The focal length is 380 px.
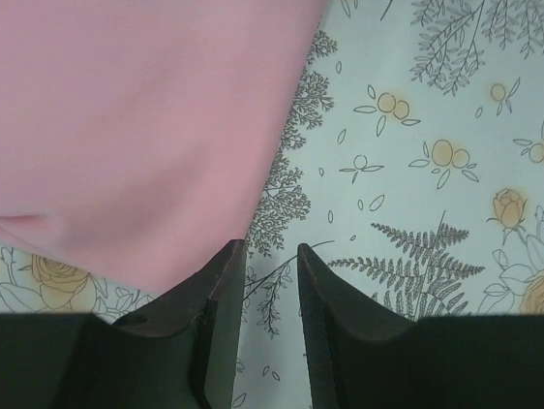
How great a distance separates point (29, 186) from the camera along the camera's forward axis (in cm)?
16.4

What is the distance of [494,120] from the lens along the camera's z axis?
0.19 metres

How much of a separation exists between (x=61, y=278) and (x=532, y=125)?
9.29 inches

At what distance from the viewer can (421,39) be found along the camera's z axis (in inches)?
7.22

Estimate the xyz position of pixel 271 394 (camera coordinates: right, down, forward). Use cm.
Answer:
(0.0, 8.7, 17.4)

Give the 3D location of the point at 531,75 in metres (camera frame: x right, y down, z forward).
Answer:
(0.131, -0.065, 0.189)

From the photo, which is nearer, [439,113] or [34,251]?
[34,251]

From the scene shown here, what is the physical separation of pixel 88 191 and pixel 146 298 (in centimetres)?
5.4

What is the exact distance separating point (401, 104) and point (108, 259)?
0.15m

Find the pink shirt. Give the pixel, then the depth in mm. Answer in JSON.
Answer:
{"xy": [135, 103], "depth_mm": 169}

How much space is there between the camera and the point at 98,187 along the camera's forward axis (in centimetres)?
16.8

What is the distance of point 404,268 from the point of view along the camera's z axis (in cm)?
18.1

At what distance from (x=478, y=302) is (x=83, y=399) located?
194mm

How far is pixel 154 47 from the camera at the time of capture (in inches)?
6.71

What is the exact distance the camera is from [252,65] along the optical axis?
175mm

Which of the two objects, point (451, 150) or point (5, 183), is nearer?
point (5, 183)

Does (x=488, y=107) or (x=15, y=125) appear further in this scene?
(x=488, y=107)

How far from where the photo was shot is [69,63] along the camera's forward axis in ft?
0.55
